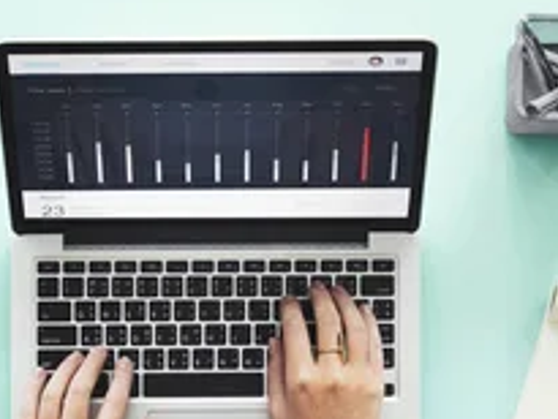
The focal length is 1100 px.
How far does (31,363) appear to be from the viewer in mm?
955

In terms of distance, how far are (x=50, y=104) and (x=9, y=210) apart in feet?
0.39

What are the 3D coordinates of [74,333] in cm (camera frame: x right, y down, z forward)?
(-18, 11, 96)

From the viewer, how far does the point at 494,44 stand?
104cm

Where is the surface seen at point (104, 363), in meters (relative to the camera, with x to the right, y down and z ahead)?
(-0.15, 0.13, 0.95)

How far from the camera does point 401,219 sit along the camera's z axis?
959mm

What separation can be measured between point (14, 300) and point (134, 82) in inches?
8.7

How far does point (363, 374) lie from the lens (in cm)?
94

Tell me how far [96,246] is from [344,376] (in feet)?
0.80

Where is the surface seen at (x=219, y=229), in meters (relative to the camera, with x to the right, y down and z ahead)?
(-0.05, 0.02, 0.96)

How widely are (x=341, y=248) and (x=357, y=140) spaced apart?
10 cm

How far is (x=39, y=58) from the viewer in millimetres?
884

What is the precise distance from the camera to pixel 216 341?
96 cm

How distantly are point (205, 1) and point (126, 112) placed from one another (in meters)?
0.18

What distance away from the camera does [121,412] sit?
941 millimetres

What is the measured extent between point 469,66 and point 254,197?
0.82ft

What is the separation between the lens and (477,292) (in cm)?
101

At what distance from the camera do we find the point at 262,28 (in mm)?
1040
